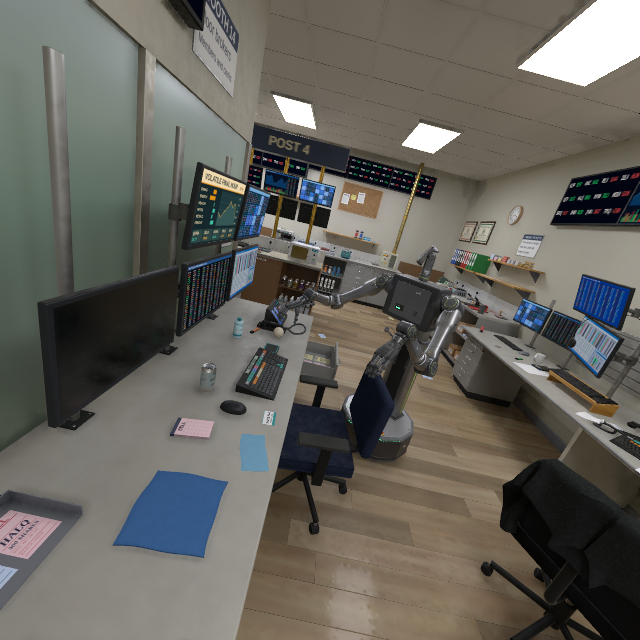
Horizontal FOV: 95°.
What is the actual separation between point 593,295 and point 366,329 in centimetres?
304.8

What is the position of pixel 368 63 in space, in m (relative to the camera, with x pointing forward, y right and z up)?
(2.858, 0.479, 2.536)

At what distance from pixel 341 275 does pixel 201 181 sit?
18.766 feet

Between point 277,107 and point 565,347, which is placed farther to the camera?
point 277,107

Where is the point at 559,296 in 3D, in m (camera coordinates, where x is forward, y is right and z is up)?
(3.390, 2.808, 0.276)

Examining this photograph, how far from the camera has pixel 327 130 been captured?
5.341 metres

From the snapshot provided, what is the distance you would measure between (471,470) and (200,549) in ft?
7.576

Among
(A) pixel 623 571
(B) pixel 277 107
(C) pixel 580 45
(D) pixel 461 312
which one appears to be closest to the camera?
(A) pixel 623 571

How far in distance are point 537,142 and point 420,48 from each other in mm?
2240

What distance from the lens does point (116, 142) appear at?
103.8cm

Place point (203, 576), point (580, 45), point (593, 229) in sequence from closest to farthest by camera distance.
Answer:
point (203, 576) < point (580, 45) < point (593, 229)

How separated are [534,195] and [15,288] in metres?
5.592

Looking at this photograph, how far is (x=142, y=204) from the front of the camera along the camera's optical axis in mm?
1209

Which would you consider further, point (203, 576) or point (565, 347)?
point (565, 347)

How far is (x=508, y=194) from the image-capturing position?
4954 mm

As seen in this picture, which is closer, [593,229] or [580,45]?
[580,45]

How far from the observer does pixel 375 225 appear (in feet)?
21.456

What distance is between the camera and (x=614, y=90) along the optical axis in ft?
7.723

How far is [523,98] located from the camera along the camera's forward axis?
2.783 m

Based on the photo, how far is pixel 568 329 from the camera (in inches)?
112.77

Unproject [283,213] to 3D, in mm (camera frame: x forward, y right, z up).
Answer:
(4813, -608, 1773)

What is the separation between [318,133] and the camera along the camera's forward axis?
567.9cm

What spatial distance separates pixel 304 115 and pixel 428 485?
532.8 centimetres
